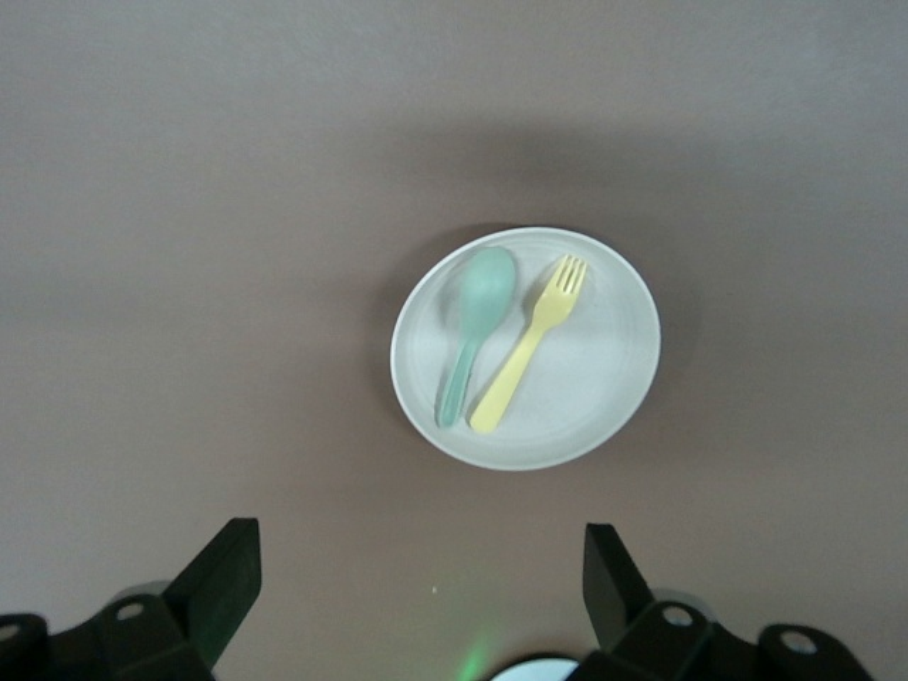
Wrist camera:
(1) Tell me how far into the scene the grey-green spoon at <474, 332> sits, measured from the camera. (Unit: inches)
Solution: 16.0 inches
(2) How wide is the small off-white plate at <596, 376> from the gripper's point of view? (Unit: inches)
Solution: 7.9 inches
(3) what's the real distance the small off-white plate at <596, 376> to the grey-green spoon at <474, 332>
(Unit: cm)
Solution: 11.1 centimetres
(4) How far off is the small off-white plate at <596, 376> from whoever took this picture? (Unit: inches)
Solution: 17.4 inches
